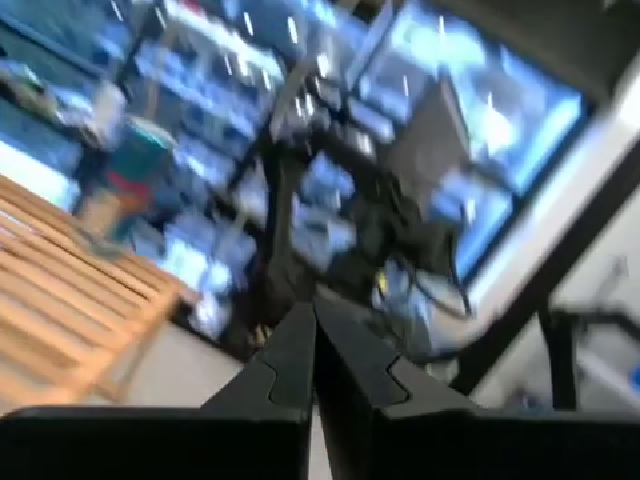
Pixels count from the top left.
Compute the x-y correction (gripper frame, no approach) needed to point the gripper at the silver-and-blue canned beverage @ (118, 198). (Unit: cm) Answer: 15.2 cm to the left, 4.1 cm down
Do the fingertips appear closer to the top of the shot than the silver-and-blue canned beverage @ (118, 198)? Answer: no
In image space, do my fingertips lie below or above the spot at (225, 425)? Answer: above
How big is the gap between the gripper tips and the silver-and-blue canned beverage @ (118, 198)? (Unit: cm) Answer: 33.8 cm
